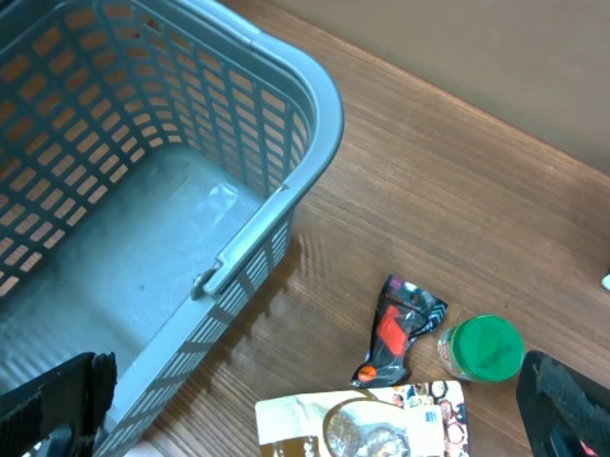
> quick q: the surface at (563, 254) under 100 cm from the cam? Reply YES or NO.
YES
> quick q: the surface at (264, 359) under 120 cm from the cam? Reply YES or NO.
YES
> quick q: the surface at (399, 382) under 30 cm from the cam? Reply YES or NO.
NO
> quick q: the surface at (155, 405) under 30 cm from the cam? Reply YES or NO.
NO
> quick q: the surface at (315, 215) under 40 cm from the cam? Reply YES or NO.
NO
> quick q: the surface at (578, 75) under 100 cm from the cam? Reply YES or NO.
YES
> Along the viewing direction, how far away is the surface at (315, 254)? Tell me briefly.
Looks like 54.2 cm.
